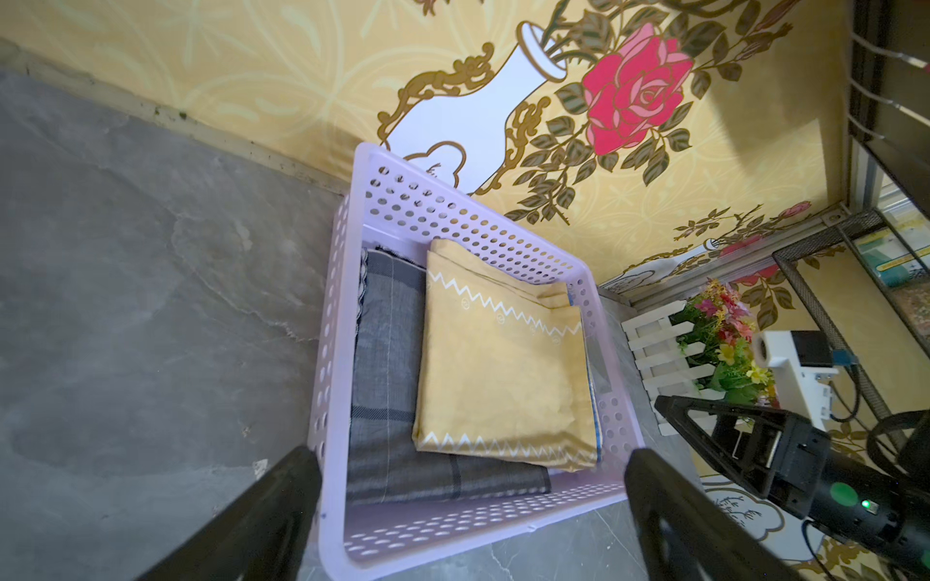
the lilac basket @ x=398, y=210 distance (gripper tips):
9.9 in.
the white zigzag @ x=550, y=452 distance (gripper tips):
10.9 in.
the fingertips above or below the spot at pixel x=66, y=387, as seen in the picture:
Below.
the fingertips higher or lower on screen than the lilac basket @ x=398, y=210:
Lower.
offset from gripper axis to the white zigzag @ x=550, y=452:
Right 3.4 in, then down 8.3 in.
